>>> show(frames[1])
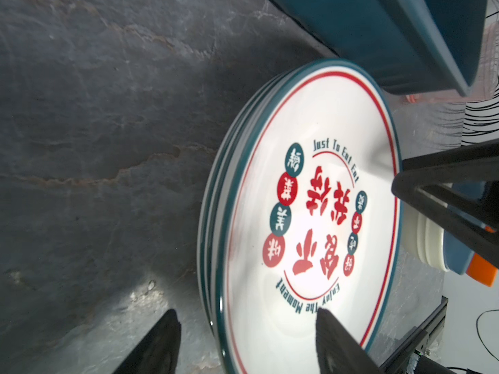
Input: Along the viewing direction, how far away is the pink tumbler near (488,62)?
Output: 23.7 cm.
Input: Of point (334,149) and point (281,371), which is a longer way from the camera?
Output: Point (334,149).
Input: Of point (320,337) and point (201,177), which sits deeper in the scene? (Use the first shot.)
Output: Point (201,177).
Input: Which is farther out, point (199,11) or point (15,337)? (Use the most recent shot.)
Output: Point (199,11).
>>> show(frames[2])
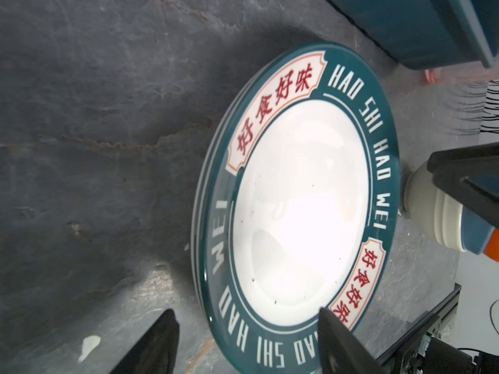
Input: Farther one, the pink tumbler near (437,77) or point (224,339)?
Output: The pink tumbler near (437,77).
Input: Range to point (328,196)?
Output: 17.6 cm.
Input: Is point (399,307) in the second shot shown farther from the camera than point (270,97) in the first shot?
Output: Yes.
